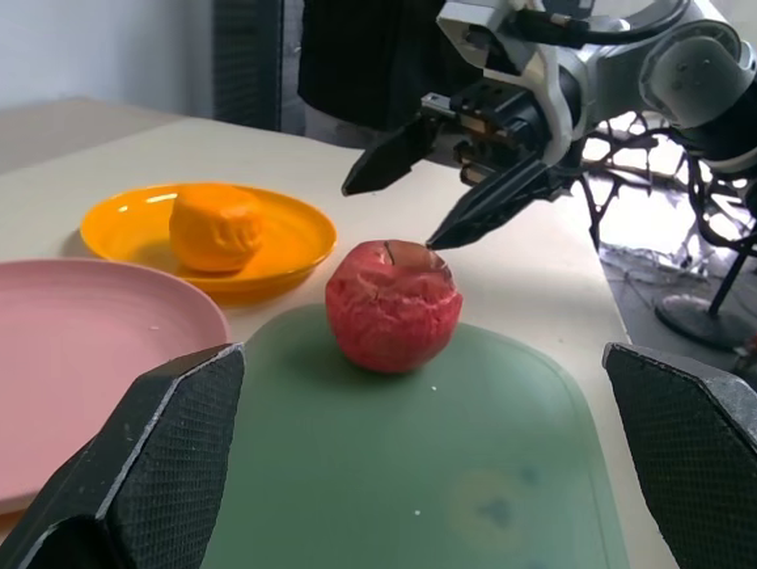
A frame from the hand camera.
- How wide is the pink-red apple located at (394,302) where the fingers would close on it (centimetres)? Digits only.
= 7.1
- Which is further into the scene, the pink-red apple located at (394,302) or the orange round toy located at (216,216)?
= orange round toy
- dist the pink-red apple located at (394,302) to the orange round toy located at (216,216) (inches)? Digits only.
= 6.1
